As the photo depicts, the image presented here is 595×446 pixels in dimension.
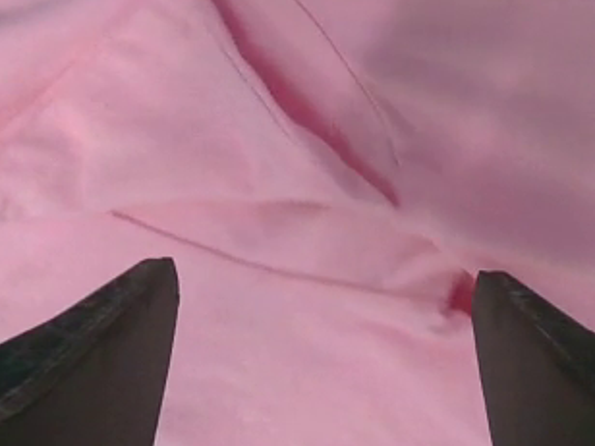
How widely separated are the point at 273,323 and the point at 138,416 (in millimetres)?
136

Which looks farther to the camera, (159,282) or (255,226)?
(255,226)

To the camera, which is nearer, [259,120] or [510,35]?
[510,35]

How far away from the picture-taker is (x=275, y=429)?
27.2 cm

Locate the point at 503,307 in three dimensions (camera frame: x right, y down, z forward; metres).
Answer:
(0.033, 0.014, 0.122)

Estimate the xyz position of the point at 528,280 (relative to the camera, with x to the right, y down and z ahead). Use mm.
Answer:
(70, 17, 226)

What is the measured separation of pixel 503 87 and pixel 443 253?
5.4 cm

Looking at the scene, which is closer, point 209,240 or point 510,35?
point 510,35

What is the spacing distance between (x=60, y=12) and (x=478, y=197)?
14.9 centimetres

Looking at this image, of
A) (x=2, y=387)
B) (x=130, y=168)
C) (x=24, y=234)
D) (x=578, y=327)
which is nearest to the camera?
(x=2, y=387)

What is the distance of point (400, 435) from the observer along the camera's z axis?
0.252 m

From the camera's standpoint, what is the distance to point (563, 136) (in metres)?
0.211

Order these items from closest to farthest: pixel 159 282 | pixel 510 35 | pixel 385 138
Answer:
pixel 159 282, pixel 510 35, pixel 385 138

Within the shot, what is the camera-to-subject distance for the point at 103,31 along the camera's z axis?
0.816ft

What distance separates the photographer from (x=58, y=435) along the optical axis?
0.090 meters

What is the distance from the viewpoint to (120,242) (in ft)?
0.902

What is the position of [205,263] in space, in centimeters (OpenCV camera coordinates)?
(-3.1, 1.4, 26.4)

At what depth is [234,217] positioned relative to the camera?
0.831 ft

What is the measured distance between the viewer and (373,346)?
24.7 centimetres

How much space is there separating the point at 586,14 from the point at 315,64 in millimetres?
81

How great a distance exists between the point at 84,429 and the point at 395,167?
0.494 ft

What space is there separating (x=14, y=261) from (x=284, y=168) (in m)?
0.124

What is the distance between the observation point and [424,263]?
23.5 centimetres
